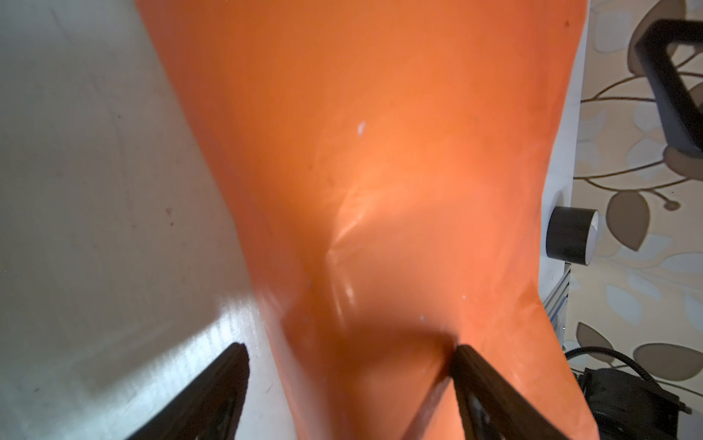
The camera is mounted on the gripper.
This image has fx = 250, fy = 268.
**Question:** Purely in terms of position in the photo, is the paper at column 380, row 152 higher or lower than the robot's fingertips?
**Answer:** higher

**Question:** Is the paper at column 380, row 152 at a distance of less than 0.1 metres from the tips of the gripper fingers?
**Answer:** yes

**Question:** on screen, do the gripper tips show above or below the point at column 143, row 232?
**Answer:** below

